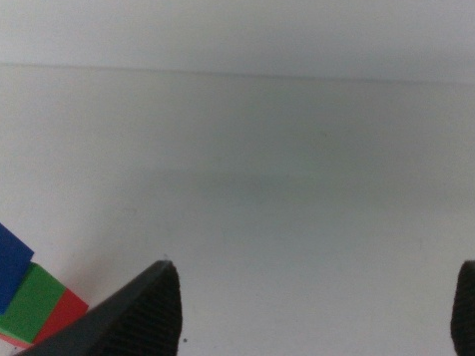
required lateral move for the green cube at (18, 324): Left.
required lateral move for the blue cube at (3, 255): Left.
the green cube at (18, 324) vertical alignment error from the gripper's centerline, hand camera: 141 mm down.
